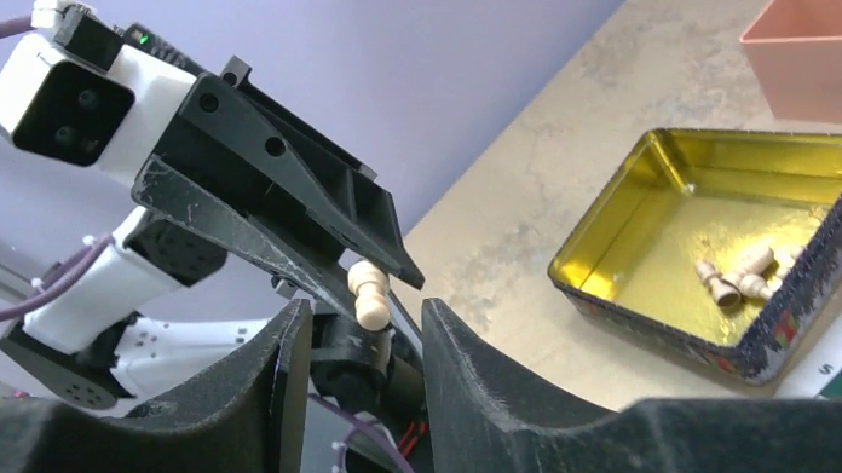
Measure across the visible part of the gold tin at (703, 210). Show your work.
Actual span: about 18.7 cm
Endpoints: (626, 159), (828, 294)
Apparent span = sqrt((828 - 626)^2 + (294 - 159)^2) = 243 px
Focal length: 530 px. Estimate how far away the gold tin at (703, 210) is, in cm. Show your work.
Distance from the camera = focal length * actual span / apparent span = 530 * 18.7 / 243 = 40.8 cm
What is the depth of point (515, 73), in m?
0.744
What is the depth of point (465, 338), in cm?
11.0
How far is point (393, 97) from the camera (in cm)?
70.8
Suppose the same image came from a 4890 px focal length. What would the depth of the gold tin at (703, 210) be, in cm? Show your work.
Distance from the camera = focal length * actual span / apparent span = 4890 * 18.7 / 243 = 376.3 cm
